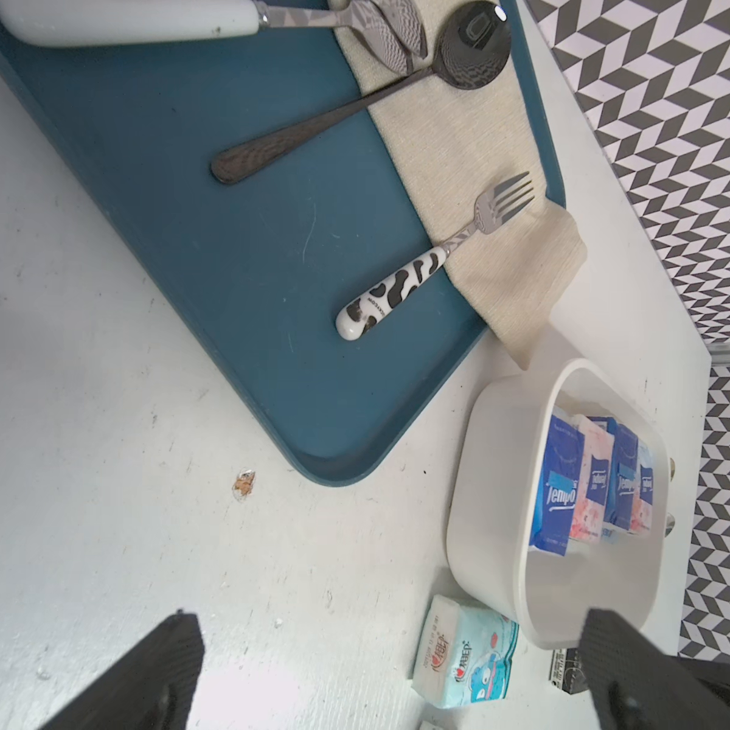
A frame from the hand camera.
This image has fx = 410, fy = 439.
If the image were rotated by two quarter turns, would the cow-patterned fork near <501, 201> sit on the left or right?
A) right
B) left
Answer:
B) left
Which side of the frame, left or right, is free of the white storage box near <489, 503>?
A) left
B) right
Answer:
A) left
